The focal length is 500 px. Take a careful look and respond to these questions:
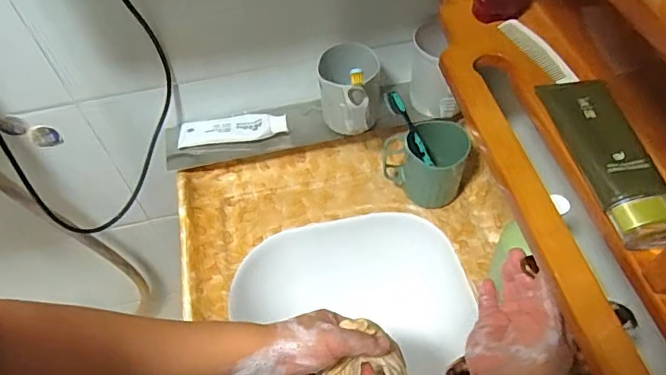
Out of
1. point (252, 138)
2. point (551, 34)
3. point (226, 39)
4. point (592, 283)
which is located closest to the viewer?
point (592, 283)

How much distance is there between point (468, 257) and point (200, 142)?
0.445 m

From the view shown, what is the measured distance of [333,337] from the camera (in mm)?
445

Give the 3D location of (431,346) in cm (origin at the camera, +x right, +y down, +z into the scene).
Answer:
(14.3, 23.2, 72.9)

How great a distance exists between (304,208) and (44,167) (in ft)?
1.360

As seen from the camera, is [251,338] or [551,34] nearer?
[251,338]

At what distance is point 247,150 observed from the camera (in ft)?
2.655

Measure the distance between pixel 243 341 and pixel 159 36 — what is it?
0.462 meters

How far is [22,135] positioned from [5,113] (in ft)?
0.140

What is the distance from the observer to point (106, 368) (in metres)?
0.384

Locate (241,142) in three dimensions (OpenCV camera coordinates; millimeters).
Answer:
(-148, -72, 799)

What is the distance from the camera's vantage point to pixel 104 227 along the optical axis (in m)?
0.854

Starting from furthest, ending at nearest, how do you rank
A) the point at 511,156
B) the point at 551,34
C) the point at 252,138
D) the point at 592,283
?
1. the point at 252,138
2. the point at 551,34
3. the point at 511,156
4. the point at 592,283

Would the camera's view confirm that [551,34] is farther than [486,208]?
No

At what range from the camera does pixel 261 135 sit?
2.612 feet

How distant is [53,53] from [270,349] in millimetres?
475

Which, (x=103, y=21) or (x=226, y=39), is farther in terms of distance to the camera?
(x=226, y=39)

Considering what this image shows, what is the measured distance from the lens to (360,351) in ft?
1.471

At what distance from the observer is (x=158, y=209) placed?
0.888 meters

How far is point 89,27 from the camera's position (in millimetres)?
595

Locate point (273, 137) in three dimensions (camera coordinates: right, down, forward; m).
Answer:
(-0.096, -0.081, 0.799)

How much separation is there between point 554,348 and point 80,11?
594mm

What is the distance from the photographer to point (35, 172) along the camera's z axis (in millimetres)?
761
